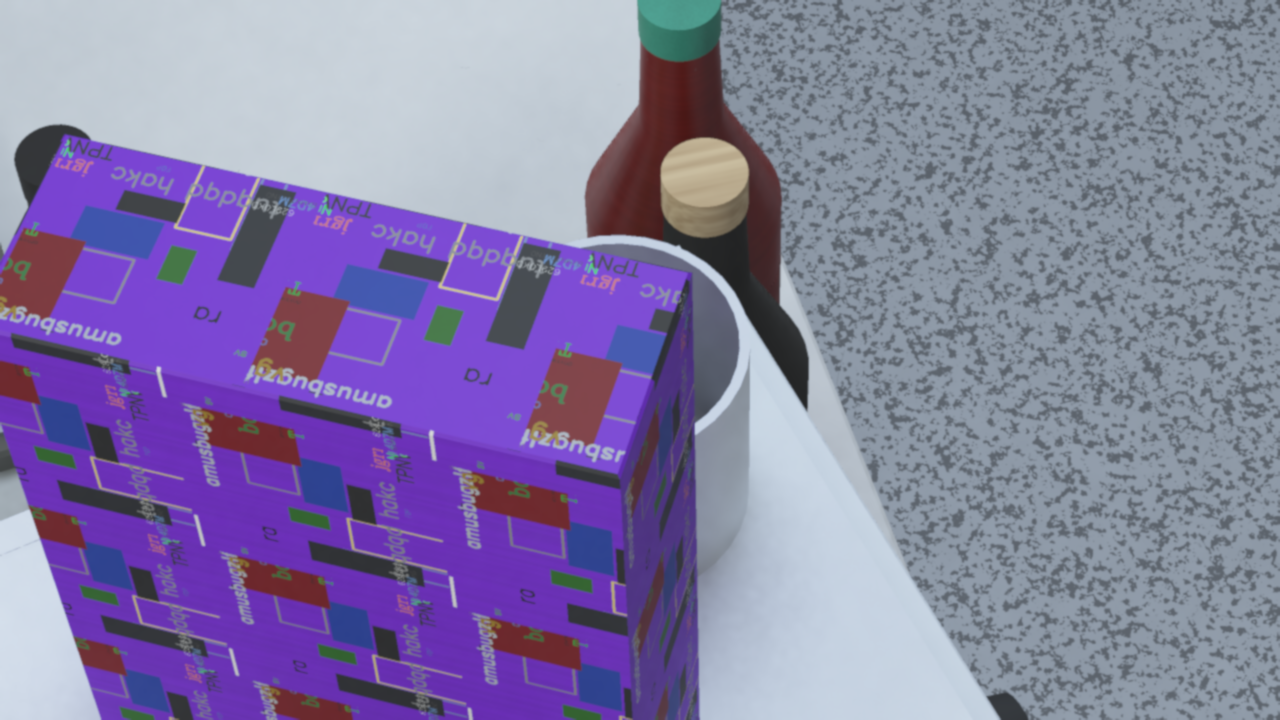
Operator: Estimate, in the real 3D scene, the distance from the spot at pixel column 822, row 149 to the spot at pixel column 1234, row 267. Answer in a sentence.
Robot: It comes to 31 centimeters.
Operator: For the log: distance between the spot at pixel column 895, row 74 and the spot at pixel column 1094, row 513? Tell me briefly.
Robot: Around 41 centimeters, point to point.
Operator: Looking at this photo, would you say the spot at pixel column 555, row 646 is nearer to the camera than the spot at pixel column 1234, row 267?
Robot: Yep.
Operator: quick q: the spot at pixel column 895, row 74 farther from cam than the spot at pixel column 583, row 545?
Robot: Yep.
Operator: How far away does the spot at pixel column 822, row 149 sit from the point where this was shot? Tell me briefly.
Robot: 233 centimeters.
